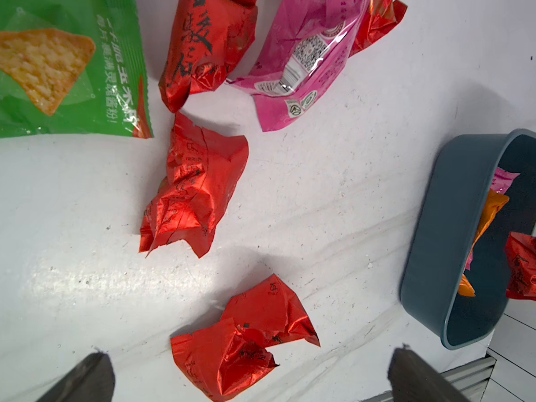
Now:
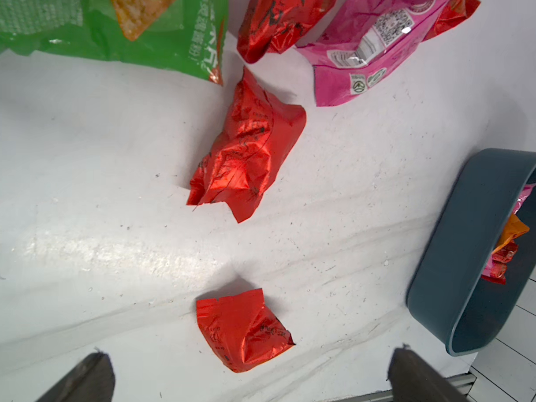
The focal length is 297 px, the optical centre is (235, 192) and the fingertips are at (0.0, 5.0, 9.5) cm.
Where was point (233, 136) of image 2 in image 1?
[171, 182]
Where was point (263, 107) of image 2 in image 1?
[197, 150]
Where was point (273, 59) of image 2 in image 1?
[209, 96]
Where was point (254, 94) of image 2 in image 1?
[187, 138]
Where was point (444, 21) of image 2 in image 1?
[376, 29]
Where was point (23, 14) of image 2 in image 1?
out of view
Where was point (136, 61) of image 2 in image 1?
[61, 131]
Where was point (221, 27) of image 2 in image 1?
[140, 84]
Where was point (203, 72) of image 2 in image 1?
[125, 130]
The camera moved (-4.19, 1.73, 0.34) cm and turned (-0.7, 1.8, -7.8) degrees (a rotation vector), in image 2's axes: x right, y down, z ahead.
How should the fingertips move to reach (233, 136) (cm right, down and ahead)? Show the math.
In image 1: (171, 182)
Lens distortion: small
Corrected for the turn = (171, 182) rotated by (0.7, -1.8, 7.8) degrees = (163, 169)
Parallax in x = 163 - 233 = -70 px
Pixels from centre = 163 - 235 = -72 px
Depth = (focal length * move right - pixels from centre * move ahead) / parallax = (297 * (-4.19) - (-72) * 0.34) / (-70) = (-1244.43 - (-24.48)) / (-70) = -1219.95 / (-70) = 17.4 cm
Right of the camera ≈ -0.1 cm
Down from the camera ≈ -3.1 cm
Offset = (right, down, depth) - fingertips = (-0.1, -3.1, 17.4) - (0.0, 5.0, 9.5) = (-0.1, -8.1, 7.9) cm
If I closed now, would that point be between the fingertips? no
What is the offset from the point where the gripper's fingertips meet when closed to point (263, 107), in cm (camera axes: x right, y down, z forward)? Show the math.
In image 1: (197, 150)
Lens distortion: small
Corrected for the turn = (197, 150) rotated by (0.7, -1.8, 7.8) degrees = (194, 141)
Parallax in x = 194 - 263 = -69 px
Pixels from centre = 194 - 235 = -41 px
Depth = (focal length * move right - pixels from centre * move ahead) / parallax = (297 * (-4.19) - (-41) * 0.34) / (-69) = (-1244.43 - (-13.94)) / (-69) = -1230.49 / (-69) = 17.8 cm
Right of the camera ≈ 1.7 cm
Down from the camera ≈ -4.8 cm
Offset = (right, down, depth) - fingertips = (1.7, -4.8, 17.8) - (0.0, 5.0, 9.5) = (1.7, -9.8, 8.3) cm
If I closed now, would that point be between the fingertips? no
